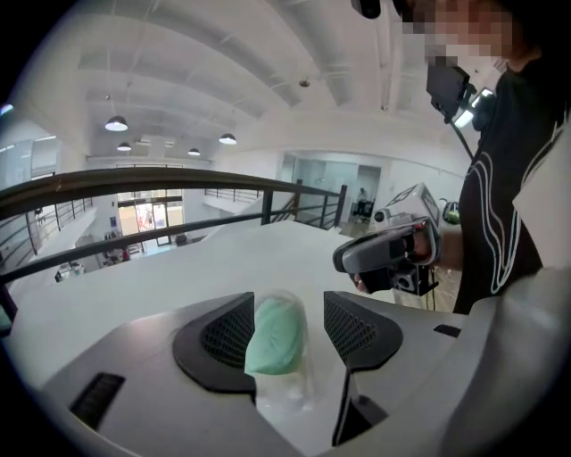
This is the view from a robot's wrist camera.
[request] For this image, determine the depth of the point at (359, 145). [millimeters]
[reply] Maybe 3445 mm.
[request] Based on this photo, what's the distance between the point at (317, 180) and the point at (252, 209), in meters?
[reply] About 4.360 m, straight-line.
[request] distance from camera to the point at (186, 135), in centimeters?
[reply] Somewhere near 524.9 cm.
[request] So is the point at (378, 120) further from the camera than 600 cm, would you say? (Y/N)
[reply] N.
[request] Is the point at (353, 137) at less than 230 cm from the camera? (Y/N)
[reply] N.
